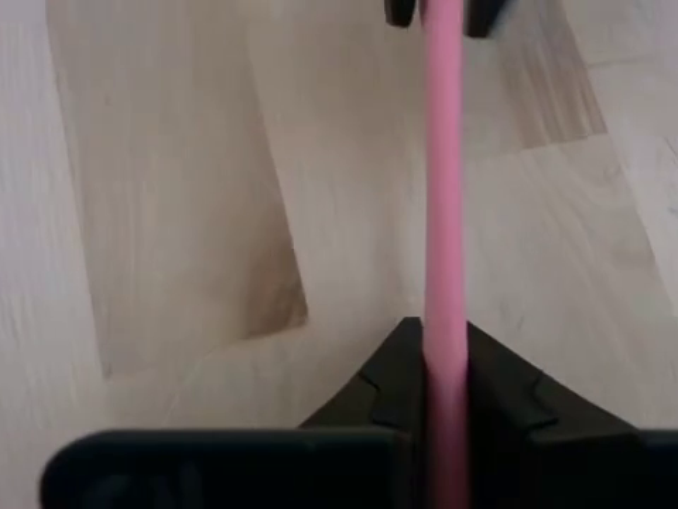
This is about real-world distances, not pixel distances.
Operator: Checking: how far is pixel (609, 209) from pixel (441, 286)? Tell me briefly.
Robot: Between pixel (609, 209) and pixel (441, 286), the distance is 7.9 centimeters.
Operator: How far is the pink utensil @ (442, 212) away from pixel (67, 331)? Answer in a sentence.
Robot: A string stretched from the pink utensil @ (442, 212) to pixel (67, 331) would measure 8.6 centimeters.
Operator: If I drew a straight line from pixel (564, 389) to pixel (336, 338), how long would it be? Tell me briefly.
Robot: Pixel (564, 389) and pixel (336, 338) sit about 5.6 centimeters from each other.
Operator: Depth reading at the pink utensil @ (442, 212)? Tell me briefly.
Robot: The depth of the pink utensil @ (442, 212) is 8.3 centimeters.
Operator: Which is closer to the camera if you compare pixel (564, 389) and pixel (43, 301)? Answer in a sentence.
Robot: Between pixel (564, 389) and pixel (43, 301), the one that comes first in depth is pixel (564, 389).
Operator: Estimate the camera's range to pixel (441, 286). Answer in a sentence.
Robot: From the look of it, pixel (441, 286) is 8.1 centimeters from the camera.
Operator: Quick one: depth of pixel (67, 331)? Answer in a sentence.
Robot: From where the picture was taken, pixel (67, 331) is about 10.7 centimeters away.
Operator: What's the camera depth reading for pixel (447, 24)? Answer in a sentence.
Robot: In this image, the depth of pixel (447, 24) is roughly 9.1 centimeters.
